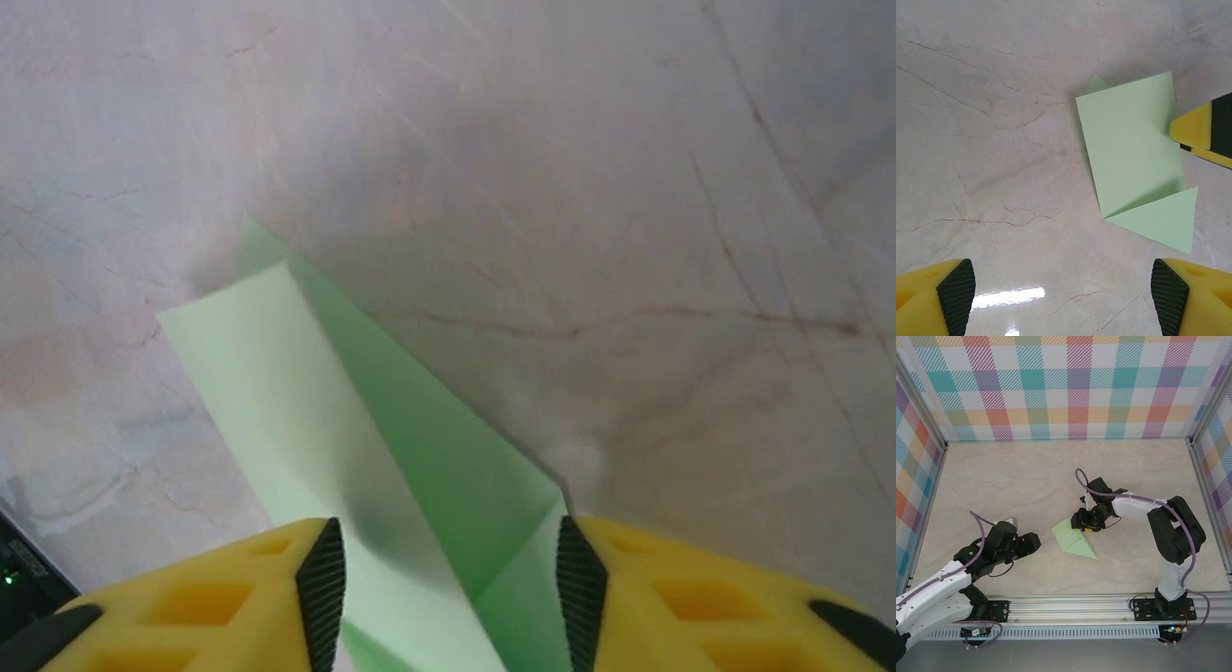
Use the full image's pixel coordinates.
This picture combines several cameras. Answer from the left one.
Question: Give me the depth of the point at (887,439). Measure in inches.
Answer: 2.7

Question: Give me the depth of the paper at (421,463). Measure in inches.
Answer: 4.4

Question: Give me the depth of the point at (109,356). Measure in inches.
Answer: 7.8

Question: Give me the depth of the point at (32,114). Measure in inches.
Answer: 6.6

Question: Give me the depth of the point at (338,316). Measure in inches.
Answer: 4.7

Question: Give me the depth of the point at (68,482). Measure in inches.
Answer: 11.0

